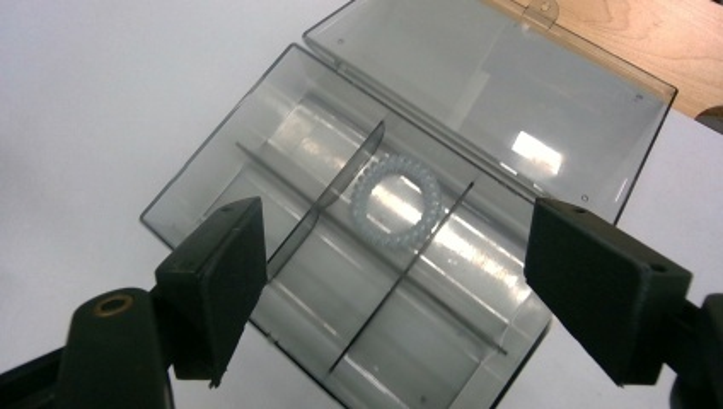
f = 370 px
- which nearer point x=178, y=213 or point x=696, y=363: Point x=696, y=363.
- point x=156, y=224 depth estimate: 189 mm.
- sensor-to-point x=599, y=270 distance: 75 mm.
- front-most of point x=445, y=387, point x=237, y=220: Point x=237, y=220.
